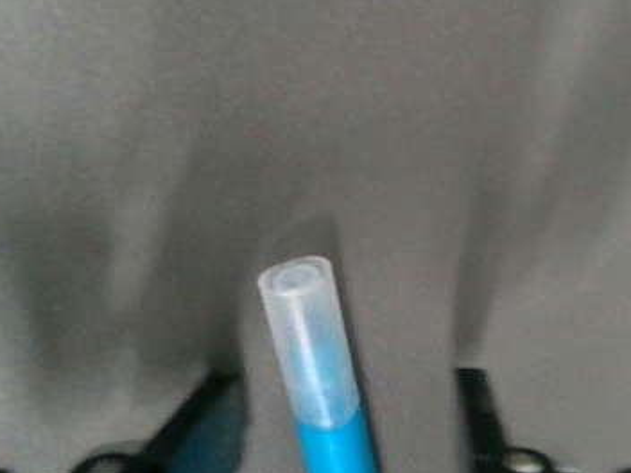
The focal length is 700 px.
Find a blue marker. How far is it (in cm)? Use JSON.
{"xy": [298, 291], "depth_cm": 13.6}
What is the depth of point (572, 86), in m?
0.157
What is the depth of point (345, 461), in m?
0.149
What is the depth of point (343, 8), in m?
0.134
